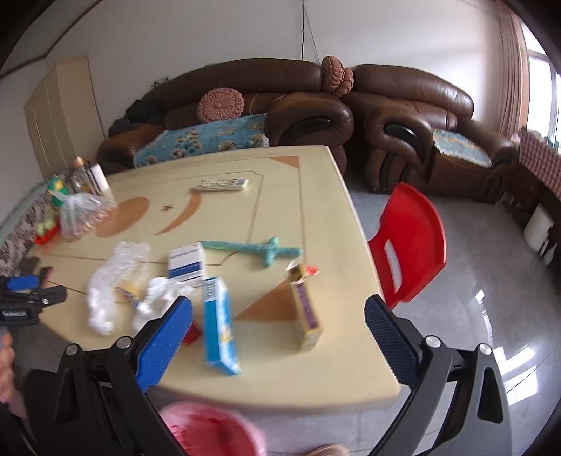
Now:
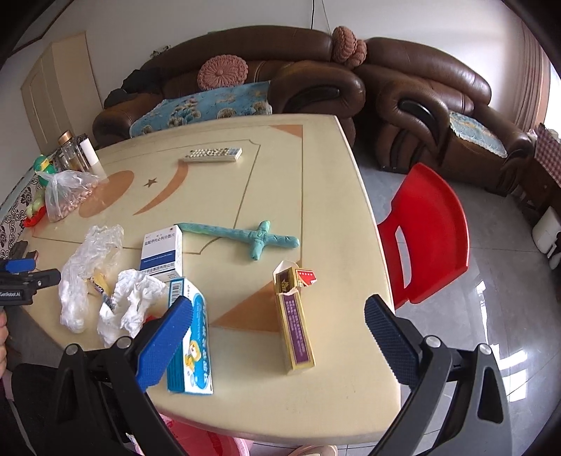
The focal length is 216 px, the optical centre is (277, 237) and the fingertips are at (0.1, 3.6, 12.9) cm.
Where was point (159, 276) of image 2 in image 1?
[188, 282]
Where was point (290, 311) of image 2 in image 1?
[301, 294]
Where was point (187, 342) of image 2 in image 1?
[222, 324]
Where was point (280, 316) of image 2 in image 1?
[292, 302]
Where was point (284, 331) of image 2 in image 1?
[297, 311]
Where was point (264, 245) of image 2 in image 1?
[274, 255]
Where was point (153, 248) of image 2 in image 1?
[179, 260]
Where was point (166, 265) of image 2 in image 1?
[193, 273]
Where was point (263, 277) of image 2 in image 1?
[276, 280]
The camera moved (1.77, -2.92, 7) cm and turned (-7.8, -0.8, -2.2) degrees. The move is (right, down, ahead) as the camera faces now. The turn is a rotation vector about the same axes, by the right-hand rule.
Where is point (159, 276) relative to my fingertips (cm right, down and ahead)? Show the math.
Match in image 1: (188, 282)
Lens distortion: too large to triangulate
Depth ≈ 24.9 cm
Right of the camera ≈ -15.6 cm
Down from the camera ≈ 5.2 cm
From the fingertips = (right, down, depth) − fingertips = (-15.6, 5.2, 24.9) − (0.1, 3.6, 12.9) = (-15.7, 1.6, 12.0) cm
Would closing now pinch that exact spot? no
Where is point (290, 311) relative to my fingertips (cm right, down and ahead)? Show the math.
Match in image 1: (301, 294)
Lens distortion: small
Without the rotation = (301, 294) rotated by (7.8, 0.8, 2.2) degrees = (302, 264)
Parallax in y = 264 − 311 = -47 px
Pixels from centre = 264 − 237 = 27 px
Depth = (focal length × move down − pixels from centre × move ahead) / parallax = (216 × (-2.92) − 27 × 7) / (-47) = (-630.72 − 189) / (-47) = -819.72 / (-47) = 17.4 cm
Right of the camera ≈ 1.1 cm
Down from the camera ≈ 6.3 cm
From the fingertips = (right, down, depth) − fingertips = (1.1, 6.3, 17.4) − (0.1, 3.6, 12.9) = (1.0, 2.7, 4.5) cm
Would closing now pinch that exact spot? no
